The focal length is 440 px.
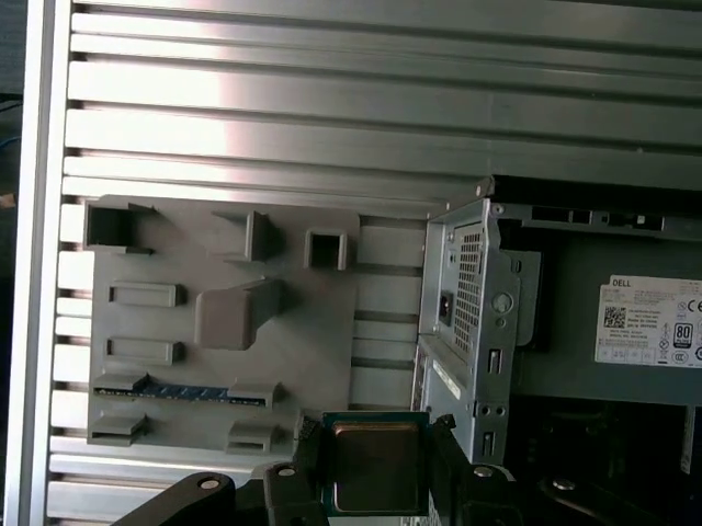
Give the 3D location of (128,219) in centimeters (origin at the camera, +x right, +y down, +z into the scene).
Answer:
(-18.3, -4.1, 35.8)

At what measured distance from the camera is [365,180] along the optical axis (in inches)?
14.31

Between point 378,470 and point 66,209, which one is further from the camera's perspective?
point 66,209

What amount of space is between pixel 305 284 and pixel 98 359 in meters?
0.186

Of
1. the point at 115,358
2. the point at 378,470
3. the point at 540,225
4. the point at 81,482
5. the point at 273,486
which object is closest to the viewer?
the point at 273,486

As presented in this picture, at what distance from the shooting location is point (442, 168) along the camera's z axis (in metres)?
0.363

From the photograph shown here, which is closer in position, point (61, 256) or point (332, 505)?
point (332, 505)

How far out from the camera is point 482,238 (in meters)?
0.200

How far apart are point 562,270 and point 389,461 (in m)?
0.122

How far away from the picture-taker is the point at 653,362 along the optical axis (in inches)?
8.18

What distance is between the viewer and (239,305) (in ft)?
0.721

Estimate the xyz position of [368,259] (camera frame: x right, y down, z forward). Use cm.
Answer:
(1.5, -0.8, 36.5)

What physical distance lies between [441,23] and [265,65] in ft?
0.492

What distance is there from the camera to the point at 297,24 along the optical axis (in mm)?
359

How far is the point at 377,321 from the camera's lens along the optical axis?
0.367 meters

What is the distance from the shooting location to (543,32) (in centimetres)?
35.7

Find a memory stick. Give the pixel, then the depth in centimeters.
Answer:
(177,391), 34.7 centimeters

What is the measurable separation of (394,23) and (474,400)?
31.1cm
